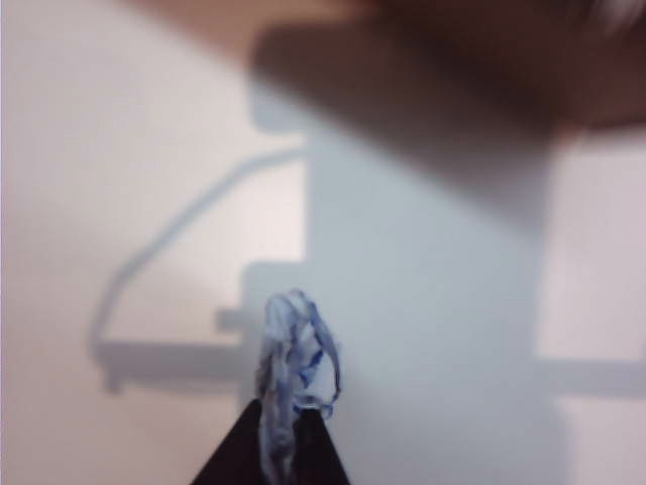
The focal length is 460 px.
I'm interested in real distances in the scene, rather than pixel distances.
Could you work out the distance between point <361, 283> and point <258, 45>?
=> 7.5 cm.
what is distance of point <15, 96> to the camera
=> 13.4 cm.
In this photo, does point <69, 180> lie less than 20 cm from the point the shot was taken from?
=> Yes.
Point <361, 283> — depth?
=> 14.2 cm.
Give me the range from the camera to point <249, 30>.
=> 12.6 cm.
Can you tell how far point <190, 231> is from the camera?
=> 14.1 cm.
